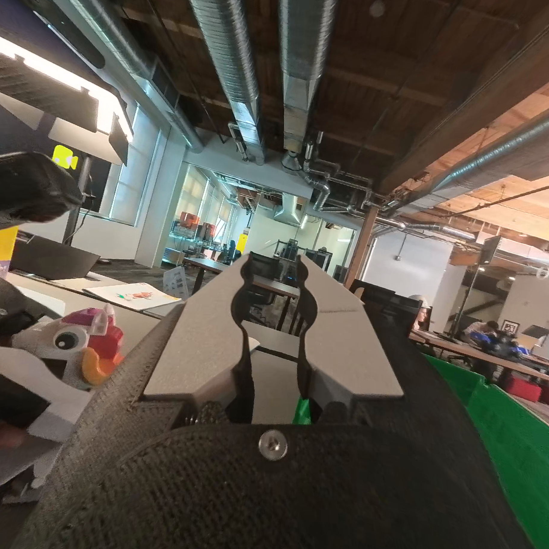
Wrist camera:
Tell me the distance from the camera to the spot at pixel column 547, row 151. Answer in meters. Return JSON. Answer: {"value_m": 2.11}
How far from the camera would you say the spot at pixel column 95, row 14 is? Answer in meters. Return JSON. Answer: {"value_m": 2.42}
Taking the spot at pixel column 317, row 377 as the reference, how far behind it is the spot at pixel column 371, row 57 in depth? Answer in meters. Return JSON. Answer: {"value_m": 2.57}
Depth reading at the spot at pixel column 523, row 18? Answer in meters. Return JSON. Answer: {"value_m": 1.99}
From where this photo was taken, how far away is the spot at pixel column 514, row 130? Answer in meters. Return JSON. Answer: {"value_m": 2.29}
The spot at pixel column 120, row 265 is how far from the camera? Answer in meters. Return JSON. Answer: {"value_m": 4.47}
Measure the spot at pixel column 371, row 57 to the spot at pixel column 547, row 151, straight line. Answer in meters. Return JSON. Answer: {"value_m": 1.92}
